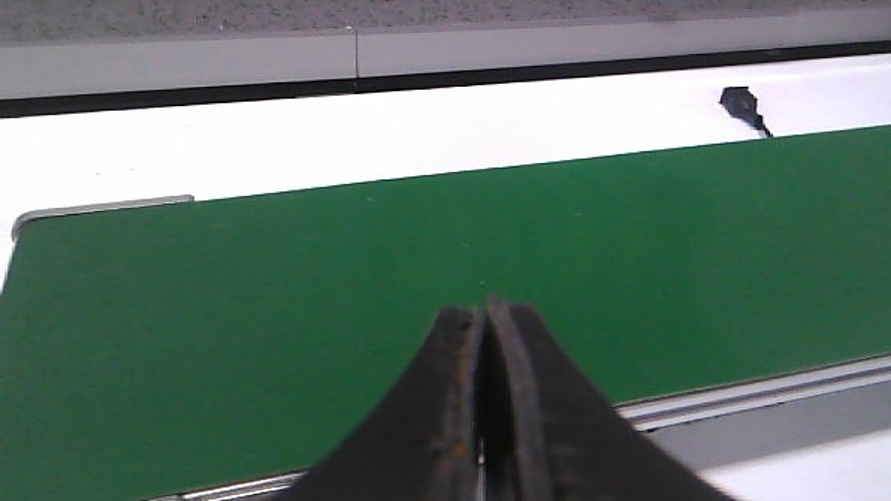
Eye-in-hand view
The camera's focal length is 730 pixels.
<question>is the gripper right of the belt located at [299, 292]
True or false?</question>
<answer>True</answer>
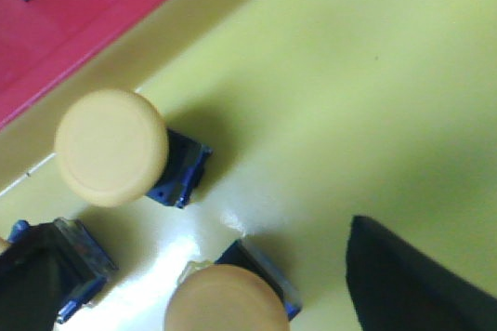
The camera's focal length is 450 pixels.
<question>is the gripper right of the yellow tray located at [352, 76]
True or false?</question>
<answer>False</answer>
